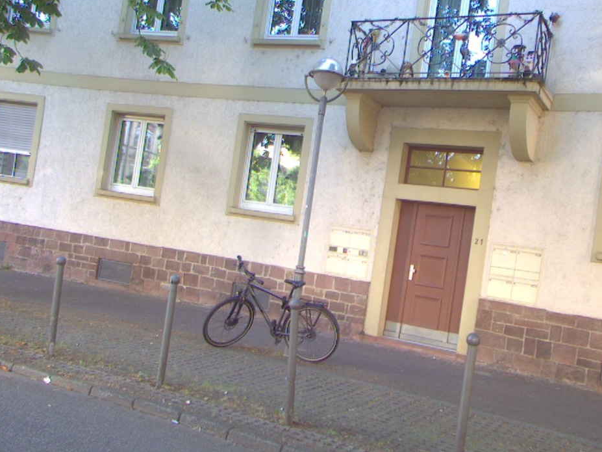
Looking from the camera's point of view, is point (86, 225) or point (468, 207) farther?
point (86, 225)

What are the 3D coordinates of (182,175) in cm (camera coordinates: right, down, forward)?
(-223, -92, 1234)

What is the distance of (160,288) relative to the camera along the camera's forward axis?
12.3 m

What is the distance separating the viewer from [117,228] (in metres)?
12.8

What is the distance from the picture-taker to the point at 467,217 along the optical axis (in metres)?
10.1

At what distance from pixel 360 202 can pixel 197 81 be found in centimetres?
405

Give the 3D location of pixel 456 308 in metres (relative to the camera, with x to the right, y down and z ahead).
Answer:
(2.46, 1.26, 9.99)

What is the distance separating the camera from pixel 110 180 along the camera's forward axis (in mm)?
13138

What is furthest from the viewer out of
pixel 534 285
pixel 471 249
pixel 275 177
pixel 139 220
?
pixel 139 220

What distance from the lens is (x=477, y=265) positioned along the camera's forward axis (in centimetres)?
965

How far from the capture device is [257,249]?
11.6 metres

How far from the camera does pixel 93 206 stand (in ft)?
42.7

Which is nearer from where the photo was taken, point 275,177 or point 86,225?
point 275,177

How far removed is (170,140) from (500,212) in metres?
6.39

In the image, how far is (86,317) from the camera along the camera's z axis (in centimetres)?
946

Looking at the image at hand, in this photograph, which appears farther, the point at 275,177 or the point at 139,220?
the point at 139,220

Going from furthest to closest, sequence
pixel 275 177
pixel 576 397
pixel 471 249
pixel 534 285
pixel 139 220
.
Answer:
pixel 139 220 > pixel 275 177 > pixel 471 249 > pixel 534 285 > pixel 576 397

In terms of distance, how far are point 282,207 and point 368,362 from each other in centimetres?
384

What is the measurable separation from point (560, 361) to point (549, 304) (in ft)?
2.56

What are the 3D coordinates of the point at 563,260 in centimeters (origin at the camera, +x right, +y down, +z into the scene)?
(376, 48, 896)

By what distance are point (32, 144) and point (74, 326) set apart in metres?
6.33

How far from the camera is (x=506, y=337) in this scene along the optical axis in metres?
9.22

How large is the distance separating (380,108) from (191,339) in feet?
15.7
